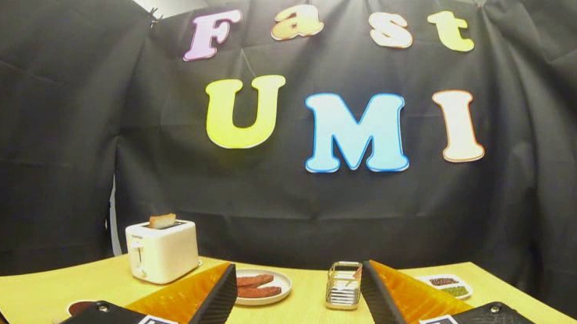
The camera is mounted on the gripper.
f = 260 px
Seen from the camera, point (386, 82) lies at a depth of 0.803 m.
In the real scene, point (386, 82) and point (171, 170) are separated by 0.912 m, point to point.
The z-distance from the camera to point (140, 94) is 1.096 m.
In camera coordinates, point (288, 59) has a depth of 0.917 m.
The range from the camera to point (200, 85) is 1.008 m.
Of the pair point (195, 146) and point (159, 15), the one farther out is point (159, 15).
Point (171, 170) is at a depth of 0.980 m.
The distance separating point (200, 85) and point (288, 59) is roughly 0.395 m.
